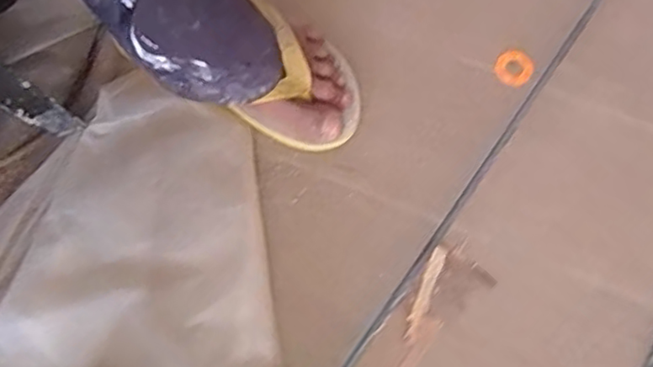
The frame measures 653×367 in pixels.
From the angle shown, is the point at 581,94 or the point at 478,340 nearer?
the point at 478,340

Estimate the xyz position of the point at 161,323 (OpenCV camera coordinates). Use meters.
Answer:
(-0.122, 0.103, 0.456)

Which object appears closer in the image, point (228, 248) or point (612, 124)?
point (228, 248)

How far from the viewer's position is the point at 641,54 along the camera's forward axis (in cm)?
54.9

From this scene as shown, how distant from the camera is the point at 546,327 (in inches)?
18.92

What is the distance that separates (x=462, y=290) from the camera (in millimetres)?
491

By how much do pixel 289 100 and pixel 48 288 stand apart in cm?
24.0

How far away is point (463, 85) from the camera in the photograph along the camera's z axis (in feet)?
1.801

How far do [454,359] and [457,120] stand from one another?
0.200m

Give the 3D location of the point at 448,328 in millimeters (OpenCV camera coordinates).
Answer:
(94, 113, 481)

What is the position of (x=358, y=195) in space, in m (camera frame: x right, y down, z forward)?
(0.027, 0.010, 0.516)

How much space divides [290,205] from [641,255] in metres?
0.285

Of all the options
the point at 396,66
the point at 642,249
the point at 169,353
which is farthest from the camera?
the point at 396,66

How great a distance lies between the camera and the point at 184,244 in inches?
19.11

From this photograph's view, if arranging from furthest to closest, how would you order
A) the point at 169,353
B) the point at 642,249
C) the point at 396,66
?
the point at 396,66
the point at 642,249
the point at 169,353

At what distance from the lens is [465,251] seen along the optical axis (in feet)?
1.641

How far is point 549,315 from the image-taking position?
0.483 metres

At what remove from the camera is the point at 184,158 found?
0.500 metres

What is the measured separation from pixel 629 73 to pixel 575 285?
19.7 cm

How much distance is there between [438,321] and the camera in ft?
1.582

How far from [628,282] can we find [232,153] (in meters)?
0.330

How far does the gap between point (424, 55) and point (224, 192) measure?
0.219 m

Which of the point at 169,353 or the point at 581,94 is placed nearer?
the point at 169,353
